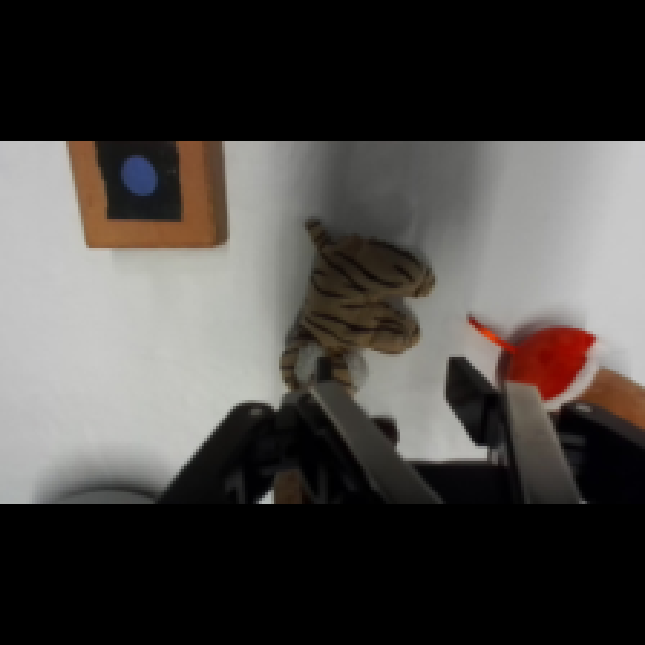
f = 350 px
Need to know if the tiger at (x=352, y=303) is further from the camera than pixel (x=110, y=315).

no

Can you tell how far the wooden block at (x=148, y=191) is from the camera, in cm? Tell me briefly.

The wooden block at (x=148, y=191) sits 22.8 cm from the camera.

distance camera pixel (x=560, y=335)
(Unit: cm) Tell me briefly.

Along the camera's viewing axis, pixel (x=560, y=335) is 26.3 cm out.

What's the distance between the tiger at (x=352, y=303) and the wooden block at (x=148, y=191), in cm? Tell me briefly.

Between the tiger at (x=352, y=303) and the wooden block at (x=148, y=191), the distance is 15.3 cm.

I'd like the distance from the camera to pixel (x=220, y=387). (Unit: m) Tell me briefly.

Looking through the camera, pixel (x=220, y=387) is about 0.308 m away.

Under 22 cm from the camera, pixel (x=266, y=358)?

no

